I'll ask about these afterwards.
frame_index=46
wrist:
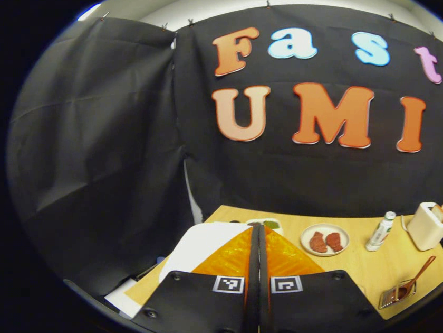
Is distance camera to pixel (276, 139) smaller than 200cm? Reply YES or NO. YES
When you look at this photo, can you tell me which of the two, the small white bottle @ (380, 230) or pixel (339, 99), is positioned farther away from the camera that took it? pixel (339, 99)
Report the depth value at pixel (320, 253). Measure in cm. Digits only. 45.6
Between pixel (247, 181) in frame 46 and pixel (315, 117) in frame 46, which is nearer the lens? pixel (315, 117) in frame 46
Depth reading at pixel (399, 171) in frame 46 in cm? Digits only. 43.7
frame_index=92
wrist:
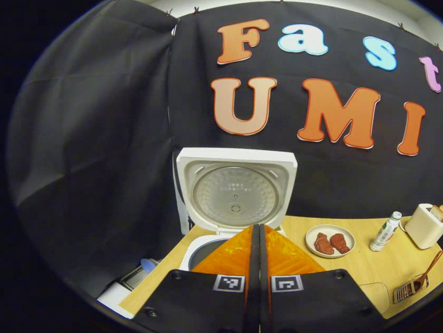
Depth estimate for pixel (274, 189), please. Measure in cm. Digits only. 34.4
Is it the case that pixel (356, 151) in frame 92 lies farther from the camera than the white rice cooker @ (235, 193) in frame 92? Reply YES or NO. YES
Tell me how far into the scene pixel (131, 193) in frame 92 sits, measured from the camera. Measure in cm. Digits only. 77.2
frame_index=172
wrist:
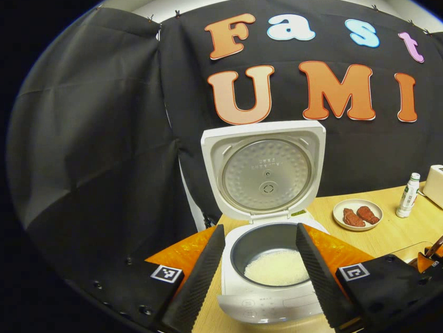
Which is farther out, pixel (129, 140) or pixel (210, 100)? pixel (210, 100)
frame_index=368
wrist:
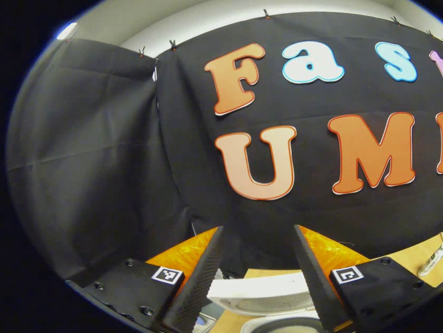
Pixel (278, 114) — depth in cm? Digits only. 57.5
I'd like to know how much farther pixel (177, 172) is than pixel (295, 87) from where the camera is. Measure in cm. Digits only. 35.8
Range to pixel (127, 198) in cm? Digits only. 60.7
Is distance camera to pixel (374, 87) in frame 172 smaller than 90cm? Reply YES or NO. YES
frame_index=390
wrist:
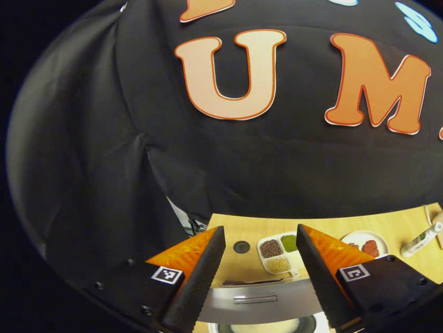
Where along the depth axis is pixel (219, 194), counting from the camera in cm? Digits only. 81.1
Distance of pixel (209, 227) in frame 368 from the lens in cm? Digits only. 89.8
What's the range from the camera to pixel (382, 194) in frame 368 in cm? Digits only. 40.5
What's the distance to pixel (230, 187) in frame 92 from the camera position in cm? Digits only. 36.7
